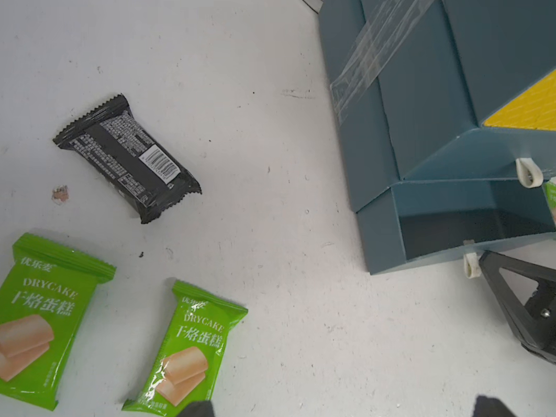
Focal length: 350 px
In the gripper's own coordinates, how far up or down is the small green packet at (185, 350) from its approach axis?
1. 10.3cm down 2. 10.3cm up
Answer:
1
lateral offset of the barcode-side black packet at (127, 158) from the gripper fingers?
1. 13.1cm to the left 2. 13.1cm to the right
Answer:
1
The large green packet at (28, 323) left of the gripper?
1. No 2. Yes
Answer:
2
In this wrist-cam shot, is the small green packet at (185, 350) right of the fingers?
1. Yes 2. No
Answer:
2
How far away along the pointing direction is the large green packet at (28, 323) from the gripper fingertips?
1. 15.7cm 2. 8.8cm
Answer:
2
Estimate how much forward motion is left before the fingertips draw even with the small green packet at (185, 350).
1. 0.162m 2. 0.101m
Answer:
2
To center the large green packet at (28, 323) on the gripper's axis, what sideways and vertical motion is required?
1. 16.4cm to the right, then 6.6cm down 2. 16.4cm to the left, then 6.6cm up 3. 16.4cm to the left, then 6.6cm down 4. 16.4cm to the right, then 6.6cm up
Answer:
3
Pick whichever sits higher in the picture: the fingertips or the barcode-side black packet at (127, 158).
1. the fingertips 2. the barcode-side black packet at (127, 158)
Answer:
2
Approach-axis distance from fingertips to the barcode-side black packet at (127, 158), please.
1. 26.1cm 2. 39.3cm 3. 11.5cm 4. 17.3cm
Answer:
4
